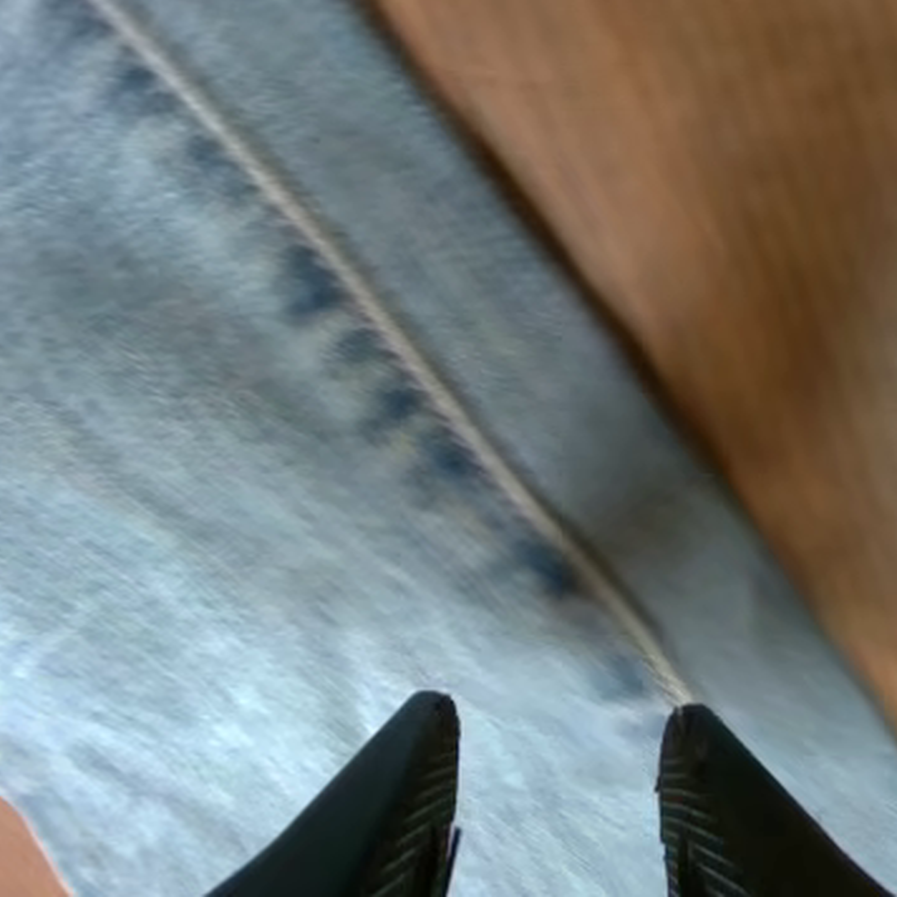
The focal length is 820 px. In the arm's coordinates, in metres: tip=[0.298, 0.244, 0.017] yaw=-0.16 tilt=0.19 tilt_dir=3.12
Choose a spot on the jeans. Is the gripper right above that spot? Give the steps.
Jeans: at (228, 469)
Where the gripper would land: (589, 607)
Gap right in the picture ≈ -0.053 m
Gap up in the picture ≈ 0.016 m
Picture right, in the arm's axes = (cos(yaw), sin(yaw)) = (cos(-0.16), sin(-0.16)) = (0.987, -0.159)
Picture up, in the arm's axes = (-sin(yaw), cos(yaw)) = (0.159, 0.987)
Move = gap right × picture right + gap up × picture up = -0.053 × (0.987, -0.159) + 0.016 × (0.159, 0.987) = (-0.050, 0.024) m
Goal = tip + move = (0.298, 0.244) + (-0.050, 0.024) = (0.248, 0.268) m
Distance to move = √((-0.050)² + 0.024²) = 0.055 m
Lined up (within 0.02 m)? 0.055 ≥ 0.02, so no
